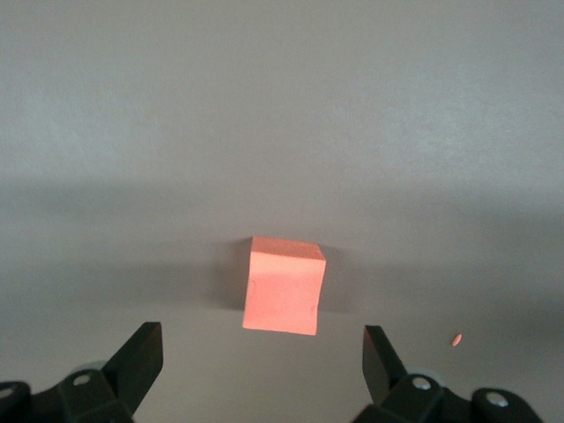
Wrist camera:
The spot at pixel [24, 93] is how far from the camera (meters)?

0.285

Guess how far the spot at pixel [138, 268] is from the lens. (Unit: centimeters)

31.3

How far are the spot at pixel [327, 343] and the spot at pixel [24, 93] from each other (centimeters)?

35.0

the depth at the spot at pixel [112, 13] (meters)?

0.279

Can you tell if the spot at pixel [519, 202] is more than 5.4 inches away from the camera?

Yes

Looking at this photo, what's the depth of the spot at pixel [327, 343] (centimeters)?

33.4

